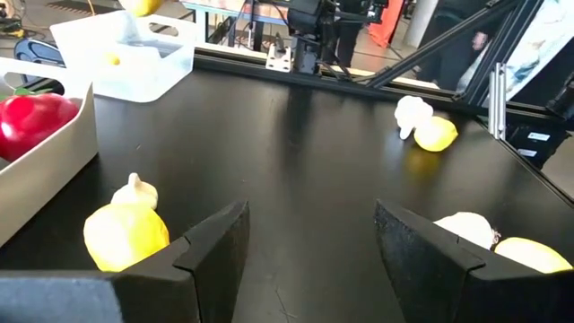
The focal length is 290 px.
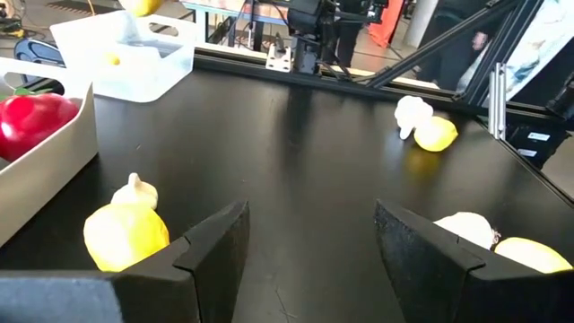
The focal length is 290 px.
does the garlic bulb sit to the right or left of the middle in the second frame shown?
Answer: Right
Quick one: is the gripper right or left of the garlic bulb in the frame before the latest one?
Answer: Left
